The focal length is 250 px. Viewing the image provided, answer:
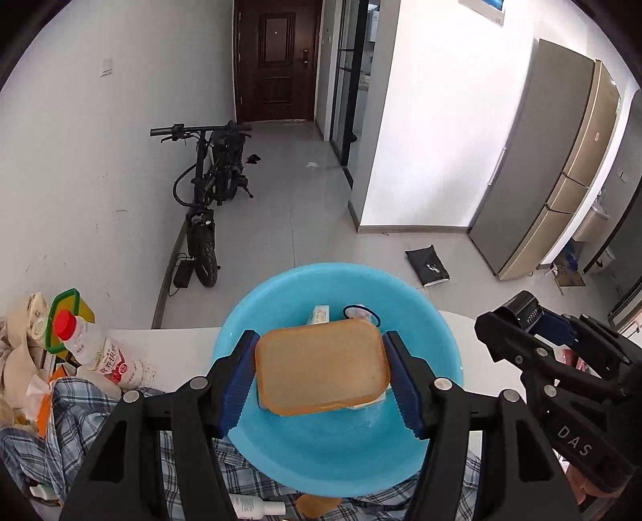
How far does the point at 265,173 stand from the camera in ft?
7.132

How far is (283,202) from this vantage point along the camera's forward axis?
73.83 inches

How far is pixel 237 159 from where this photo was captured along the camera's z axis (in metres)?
1.559

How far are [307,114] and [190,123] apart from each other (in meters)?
2.323

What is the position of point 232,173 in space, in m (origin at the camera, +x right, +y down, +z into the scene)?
(-0.615, -0.679, 1.543)

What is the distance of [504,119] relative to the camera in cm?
100.2

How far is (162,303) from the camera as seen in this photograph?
1.185m

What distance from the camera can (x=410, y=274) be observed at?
1.463 metres

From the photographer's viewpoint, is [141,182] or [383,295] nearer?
[383,295]

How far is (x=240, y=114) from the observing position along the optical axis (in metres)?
3.092

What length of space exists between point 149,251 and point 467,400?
1427 millimetres

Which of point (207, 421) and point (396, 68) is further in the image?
point (396, 68)

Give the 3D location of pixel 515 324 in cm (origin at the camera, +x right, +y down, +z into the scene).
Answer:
(11.3, 3.1, 10.7)

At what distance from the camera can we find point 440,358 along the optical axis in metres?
0.286

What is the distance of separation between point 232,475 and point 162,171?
1548 millimetres

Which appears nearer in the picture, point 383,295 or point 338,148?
point 383,295

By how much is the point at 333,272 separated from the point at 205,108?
237.1 centimetres
